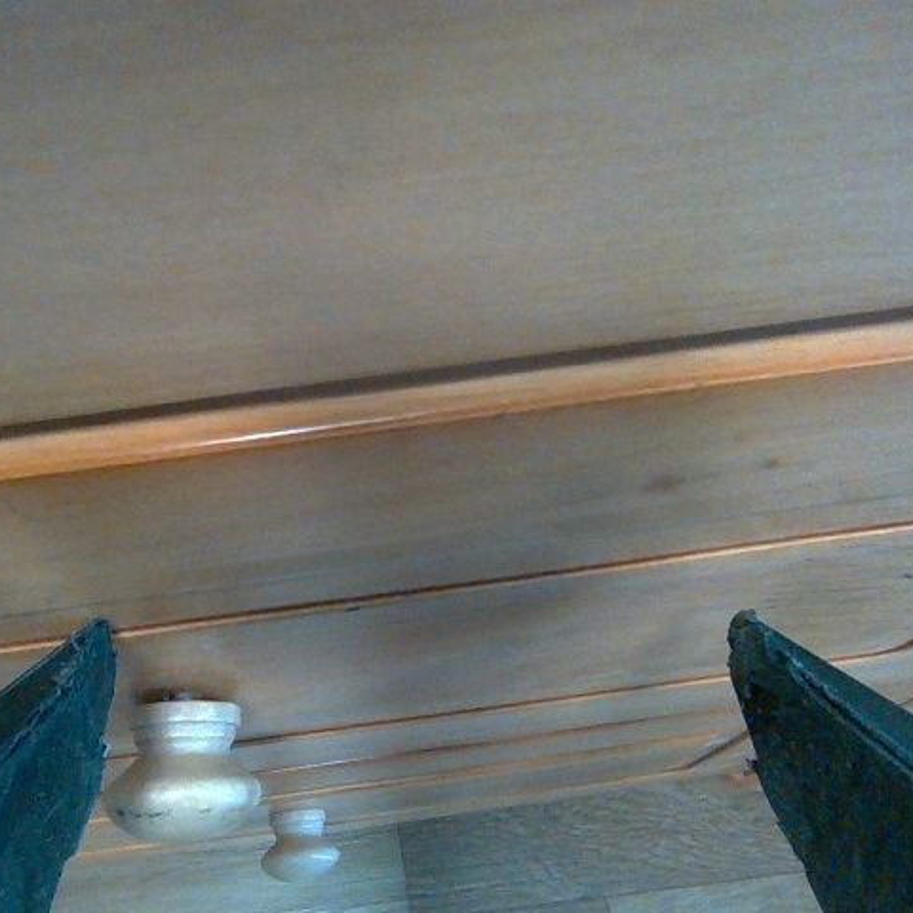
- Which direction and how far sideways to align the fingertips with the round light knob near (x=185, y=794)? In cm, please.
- It's 3.1 cm left.
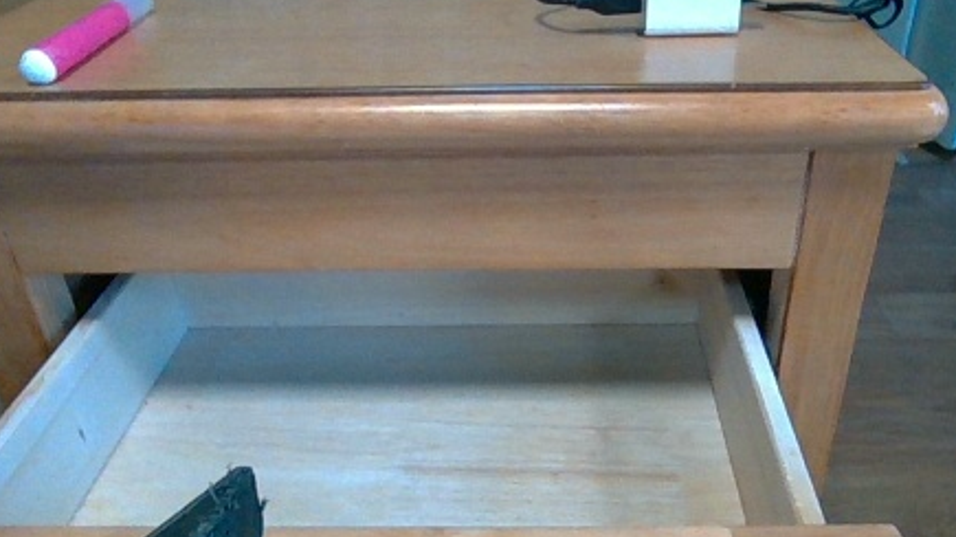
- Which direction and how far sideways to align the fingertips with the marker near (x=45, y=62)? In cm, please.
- It's 22.6 cm left.
